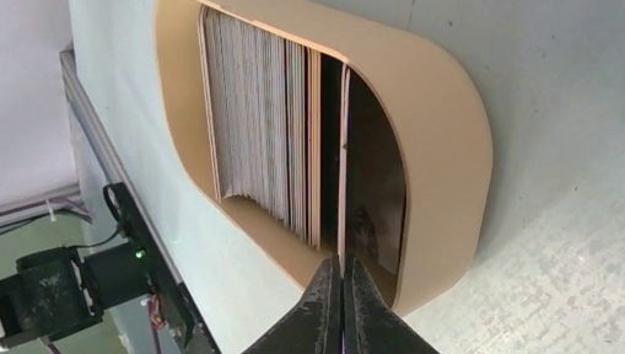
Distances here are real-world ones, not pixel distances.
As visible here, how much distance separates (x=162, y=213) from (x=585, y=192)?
44.9cm

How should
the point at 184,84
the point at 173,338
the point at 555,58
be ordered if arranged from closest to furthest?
1. the point at 555,58
2. the point at 184,84
3. the point at 173,338

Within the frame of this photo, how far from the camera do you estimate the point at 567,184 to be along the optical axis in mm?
149

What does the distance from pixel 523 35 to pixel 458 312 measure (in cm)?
10.7

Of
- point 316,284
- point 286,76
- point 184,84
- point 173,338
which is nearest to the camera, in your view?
point 316,284

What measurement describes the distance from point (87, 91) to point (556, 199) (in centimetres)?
61.8

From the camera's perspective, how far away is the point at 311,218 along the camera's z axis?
222 millimetres

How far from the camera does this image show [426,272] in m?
0.162

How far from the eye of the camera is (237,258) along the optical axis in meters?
0.392

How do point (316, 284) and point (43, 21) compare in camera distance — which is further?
point (43, 21)

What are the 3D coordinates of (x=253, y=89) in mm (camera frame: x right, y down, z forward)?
(-24, -36, 226)

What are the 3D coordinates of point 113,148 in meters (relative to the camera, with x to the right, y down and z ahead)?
(-0.230, -0.033, 0.633)

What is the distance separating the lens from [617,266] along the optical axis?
0.142m

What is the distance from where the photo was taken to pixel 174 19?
0.269 metres

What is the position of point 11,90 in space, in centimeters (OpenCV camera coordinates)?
(-39.2, -11.2, 72.2)

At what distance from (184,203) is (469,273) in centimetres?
31.8

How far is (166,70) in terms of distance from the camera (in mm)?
285

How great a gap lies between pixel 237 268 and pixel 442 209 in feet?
0.883

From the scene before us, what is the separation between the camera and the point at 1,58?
2.230 feet

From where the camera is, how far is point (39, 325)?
1.678 feet

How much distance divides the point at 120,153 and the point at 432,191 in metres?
0.518

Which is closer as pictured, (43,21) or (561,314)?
(561,314)

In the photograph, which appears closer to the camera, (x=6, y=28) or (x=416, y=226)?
(x=416, y=226)
